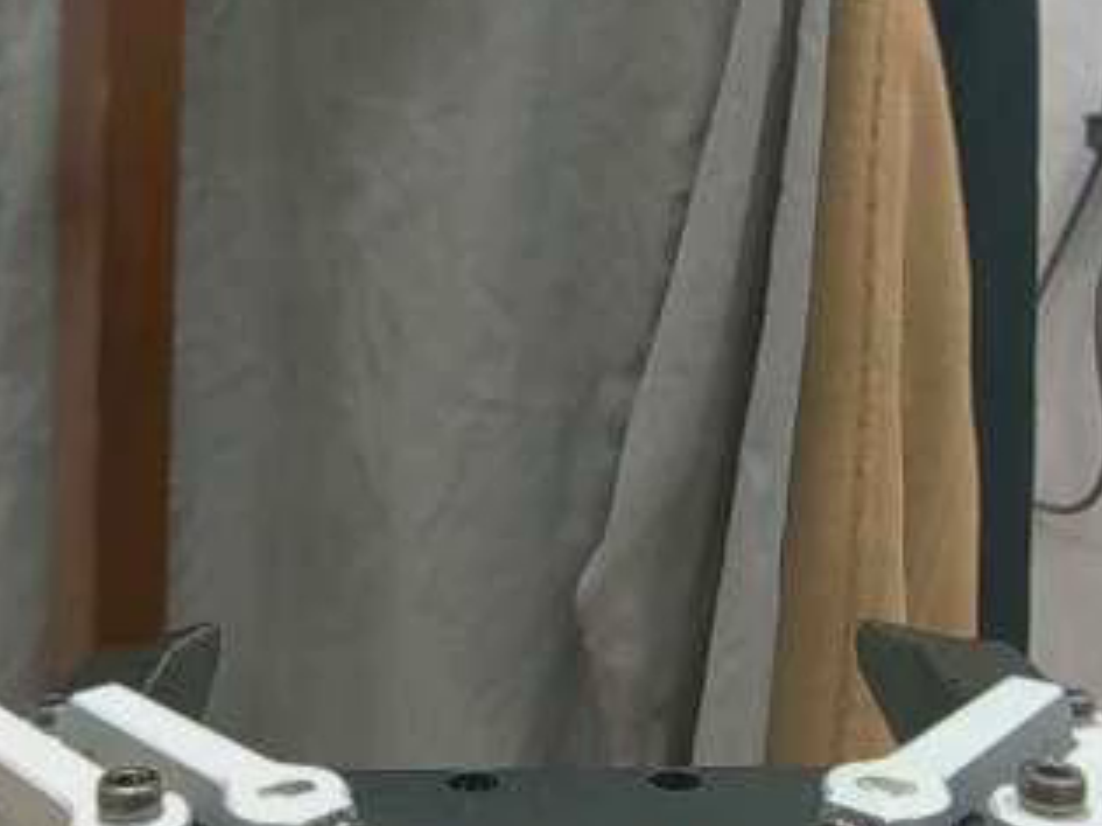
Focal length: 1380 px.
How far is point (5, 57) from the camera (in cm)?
60.4
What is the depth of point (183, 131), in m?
0.584
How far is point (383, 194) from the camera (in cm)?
51.8
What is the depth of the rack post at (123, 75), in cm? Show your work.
Physical span ≈ 4.5 cm
Edge pixels: (61, 73), (177, 77)
Apparent span = √((177 - 61)² + (77 - 73)²) = 116 px
Distance = focal length · physical span / apparent span = 1380 · 4.5 / 116 = 53.5 cm
